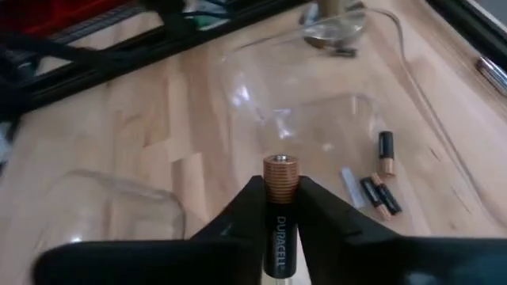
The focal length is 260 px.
1. With one ping from a sonar on the camera, would it pick up the echo off the black-and-copper battery near x=386, y=139 before the one off the copper-topped dark cylindrical battery near x=280, y=165?
no
2. Suppose the robot is aiming for the black-and-copper battery near x=386, y=139 but is positioned above the copper-topped dark cylindrical battery near x=280, y=165 by mistake. To fix this, should it move left or right?
right
3. If someone at the camera is told to take the leftmost of the two, which do they pick, the black-and-copper battery near x=386, y=139 or the copper-topped dark cylindrical battery near x=280, y=165?
the copper-topped dark cylindrical battery
4. If both were the same real size, which would look smaller in the photo: the copper-topped dark cylindrical battery near x=280, y=165 or the black-and-copper battery near x=386, y=139?
the black-and-copper battery
